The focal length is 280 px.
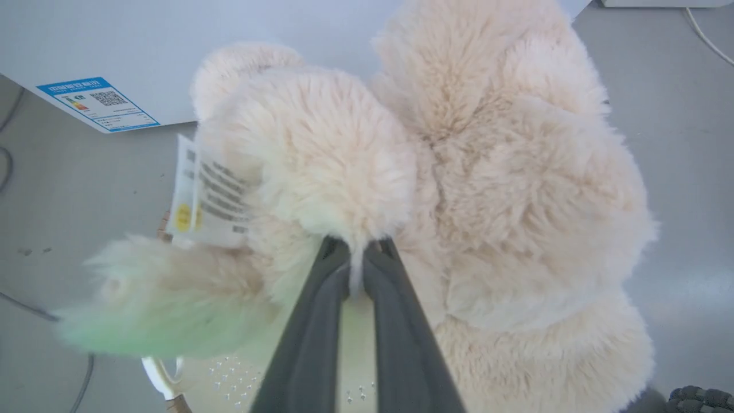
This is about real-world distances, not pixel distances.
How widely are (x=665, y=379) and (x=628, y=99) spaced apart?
1.561ft

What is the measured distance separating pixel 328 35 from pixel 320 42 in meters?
0.011

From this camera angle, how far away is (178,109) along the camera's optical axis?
0.353 m

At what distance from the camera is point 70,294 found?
13.98 inches

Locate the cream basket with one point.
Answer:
(223, 378)

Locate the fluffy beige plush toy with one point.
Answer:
(459, 189)

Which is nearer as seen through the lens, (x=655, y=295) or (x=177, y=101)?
(x=177, y=101)

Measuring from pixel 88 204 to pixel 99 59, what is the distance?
23.3cm

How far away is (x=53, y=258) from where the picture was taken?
364 millimetres

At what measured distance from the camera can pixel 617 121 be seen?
1.615 feet

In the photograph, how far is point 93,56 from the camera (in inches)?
9.83

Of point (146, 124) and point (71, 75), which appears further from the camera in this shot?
point (146, 124)

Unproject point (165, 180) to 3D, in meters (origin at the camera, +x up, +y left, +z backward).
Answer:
(0.027, 0.283, -0.400)

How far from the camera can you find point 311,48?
0.962ft

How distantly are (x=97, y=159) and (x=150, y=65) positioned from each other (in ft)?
0.739

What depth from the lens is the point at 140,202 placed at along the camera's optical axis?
0.390 metres

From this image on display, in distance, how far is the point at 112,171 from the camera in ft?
1.301

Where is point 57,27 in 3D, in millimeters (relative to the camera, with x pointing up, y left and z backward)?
(141, 249, -213)

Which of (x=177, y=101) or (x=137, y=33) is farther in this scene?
(x=177, y=101)
